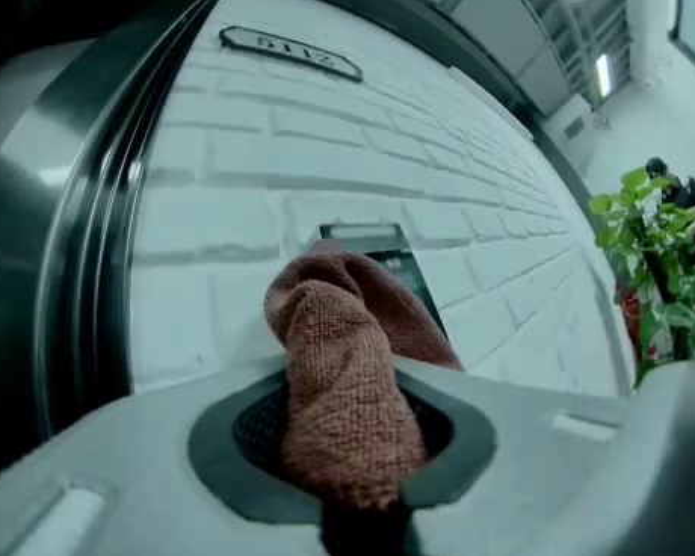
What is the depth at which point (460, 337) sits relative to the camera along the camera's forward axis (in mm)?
198

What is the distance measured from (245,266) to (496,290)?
0.280 m

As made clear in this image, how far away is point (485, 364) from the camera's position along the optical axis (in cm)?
20.3

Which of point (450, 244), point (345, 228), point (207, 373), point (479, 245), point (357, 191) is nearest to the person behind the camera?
point (207, 373)

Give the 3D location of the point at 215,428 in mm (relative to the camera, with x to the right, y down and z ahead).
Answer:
(-42, 50, 62)

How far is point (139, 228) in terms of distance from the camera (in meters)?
0.107

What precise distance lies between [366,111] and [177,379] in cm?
37.4

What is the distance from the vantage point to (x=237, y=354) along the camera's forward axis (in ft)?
0.379

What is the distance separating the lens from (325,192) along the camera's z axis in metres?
0.186

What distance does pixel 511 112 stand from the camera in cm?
226.6

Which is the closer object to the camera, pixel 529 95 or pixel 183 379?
pixel 183 379

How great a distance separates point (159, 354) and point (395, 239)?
0.164 meters

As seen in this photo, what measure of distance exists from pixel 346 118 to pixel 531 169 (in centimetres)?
111.0

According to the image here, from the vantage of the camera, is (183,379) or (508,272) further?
(508,272)

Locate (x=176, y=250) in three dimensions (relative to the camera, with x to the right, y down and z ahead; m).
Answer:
(-0.102, -0.014, 0.115)

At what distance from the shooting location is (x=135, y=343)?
9.0 centimetres

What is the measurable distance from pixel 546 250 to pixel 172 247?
668mm

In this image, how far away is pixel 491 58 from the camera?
4.571 ft

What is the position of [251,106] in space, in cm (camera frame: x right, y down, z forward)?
(-10.0, -17.6, 18.4)

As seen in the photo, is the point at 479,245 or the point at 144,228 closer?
the point at 144,228

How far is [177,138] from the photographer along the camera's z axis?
13.6 cm

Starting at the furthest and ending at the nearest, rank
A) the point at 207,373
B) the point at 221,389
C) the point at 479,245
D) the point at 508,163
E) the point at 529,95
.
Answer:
the point at 529,95 > the point at 508,163 > the point at 479,245 > the point at 207,373 > the point at 221,389

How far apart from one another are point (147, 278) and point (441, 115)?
0.653 meters
